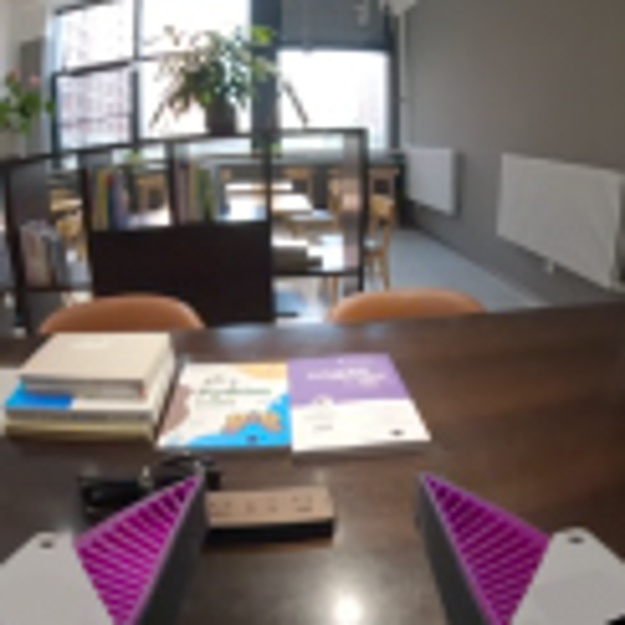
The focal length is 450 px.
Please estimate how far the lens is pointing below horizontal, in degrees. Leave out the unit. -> 22
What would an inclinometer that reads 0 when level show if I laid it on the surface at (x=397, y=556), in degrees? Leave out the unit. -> 0
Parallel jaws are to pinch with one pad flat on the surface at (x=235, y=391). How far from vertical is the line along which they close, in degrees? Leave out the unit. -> 1
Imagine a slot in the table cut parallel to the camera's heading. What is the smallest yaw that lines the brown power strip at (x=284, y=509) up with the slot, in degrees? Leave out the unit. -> 84
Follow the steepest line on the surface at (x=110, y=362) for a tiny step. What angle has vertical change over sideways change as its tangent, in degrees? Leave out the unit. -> 1
